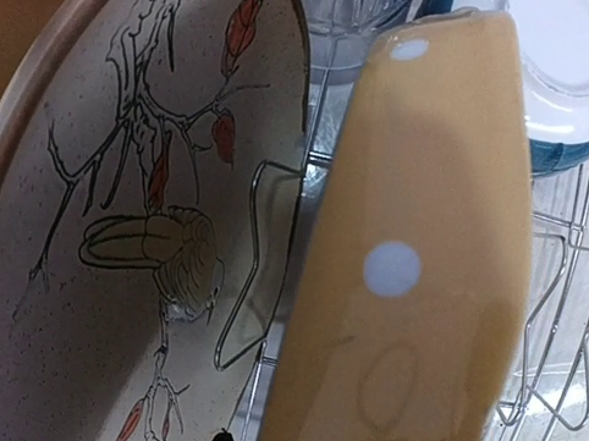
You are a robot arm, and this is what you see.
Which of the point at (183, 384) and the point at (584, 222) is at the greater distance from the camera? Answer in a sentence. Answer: It's the point at (584, 222).
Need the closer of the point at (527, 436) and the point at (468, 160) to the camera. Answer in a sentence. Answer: The point at (468, 160) is closer.
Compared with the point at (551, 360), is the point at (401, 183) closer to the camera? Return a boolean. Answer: true
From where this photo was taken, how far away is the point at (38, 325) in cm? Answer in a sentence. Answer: It's 6.9 centimeters away.
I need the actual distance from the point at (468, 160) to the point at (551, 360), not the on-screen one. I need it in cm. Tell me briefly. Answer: Approximately 23.1 centimeters.
